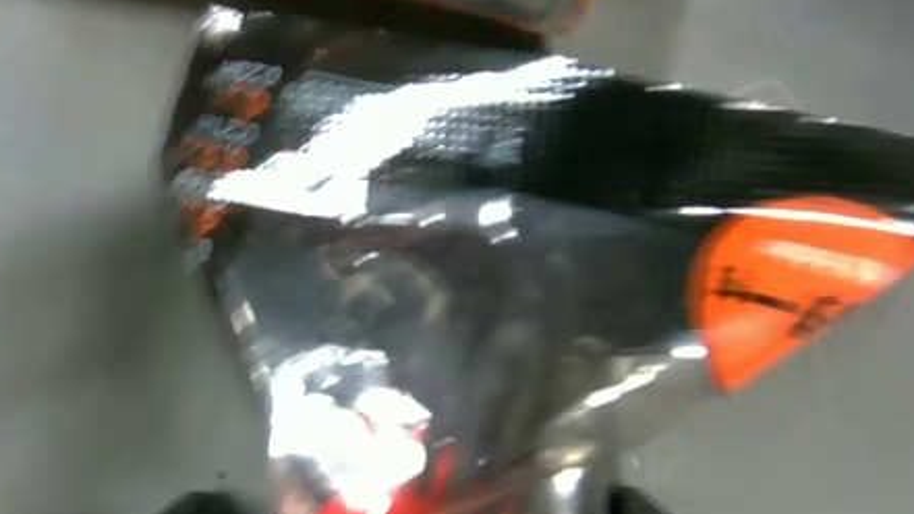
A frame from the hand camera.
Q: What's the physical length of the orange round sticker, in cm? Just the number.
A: 2.7
